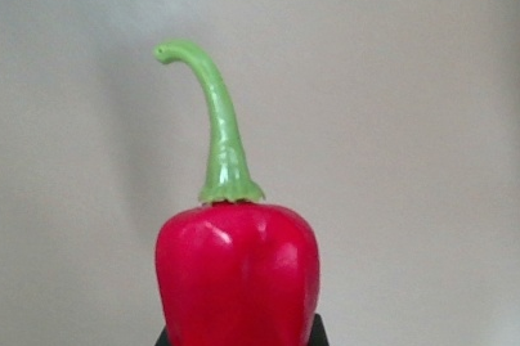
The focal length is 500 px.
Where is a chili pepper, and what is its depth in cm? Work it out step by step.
Position in the image: (237, 335)
Edges: (155, 257), (319, 257)
Apparent size = 319 - 155 = 164 px
True size: about 4.1 cm
Distance = focal length * true size / apparent size = 500 * 4.1 / 164 = 12.5 cm
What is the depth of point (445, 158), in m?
0.360
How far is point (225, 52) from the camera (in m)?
0.323
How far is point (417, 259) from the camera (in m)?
0.364
